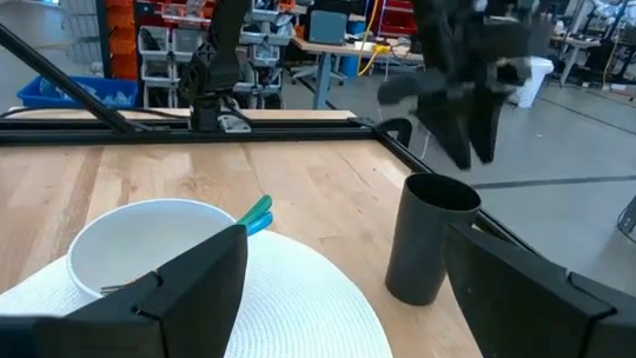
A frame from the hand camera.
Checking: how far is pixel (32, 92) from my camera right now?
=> Roughly 204.0 cm.
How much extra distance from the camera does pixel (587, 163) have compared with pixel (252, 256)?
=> It's 286.0 cm farther away.
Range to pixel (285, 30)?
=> Roughly 219.6 cm from the viewpoint.
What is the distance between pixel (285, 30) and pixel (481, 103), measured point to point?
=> About 200.3 cm, straight-line.
